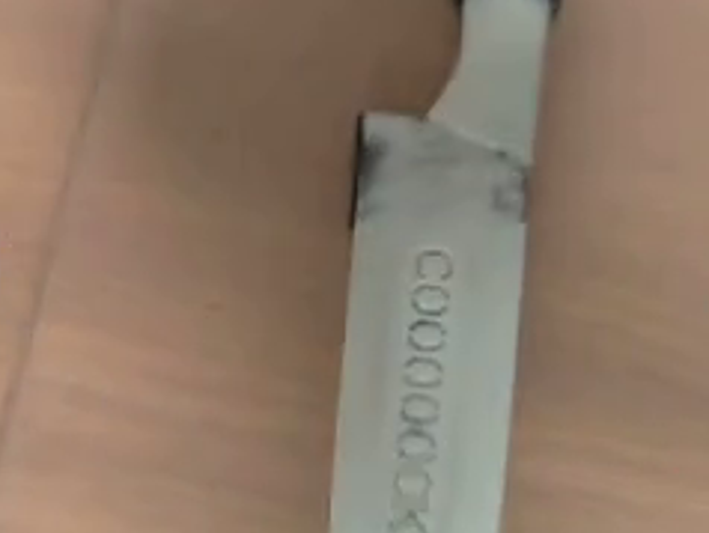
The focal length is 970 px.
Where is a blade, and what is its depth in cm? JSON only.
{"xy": [427, 385], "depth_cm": 23.4}
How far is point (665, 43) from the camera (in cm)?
25.8
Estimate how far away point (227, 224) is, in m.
0.254
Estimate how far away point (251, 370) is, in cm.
24.6
